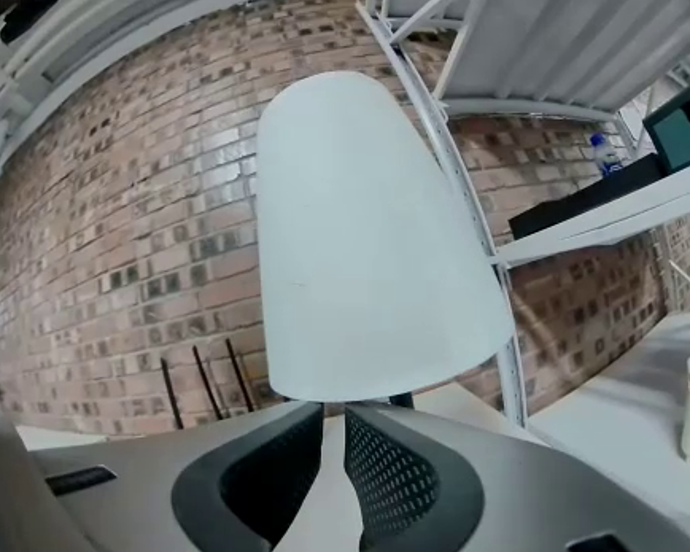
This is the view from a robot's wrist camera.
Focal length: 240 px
How far back from the lens is the point at (445, 388)?
Options: 95.2 inches | 206.4 inches | 43.9 inches | 20.2 inches
20.2 inches

How much is the distance from the point at (196, 81) to the point at (445, 388)?
Options: 49.4 inches | 27.4 inches
49.4 inches

Q: distance between the point at (484, 143) and the point at (536, 425)?
Options: 14.0 inches | 30.6 inches
30.6 inches

For the point at (476, 72) and the point at (484, 143), whose distance to the camera is larger?
Options: the point at (484, 143) | the point at (476, 72)
the point at (484, 143)

closest to cam between the point at (196, 81) and the point at (536, 425)?
Options: the point at (536, 425) | the point at (196, 81)
the point at (536, 425)

Work out which of the point at (461, 228) and the point at (223, 253) is closer to the camera.
Options: the point at (223, 253) | the point at (461, 228)
the point at (461, 228)

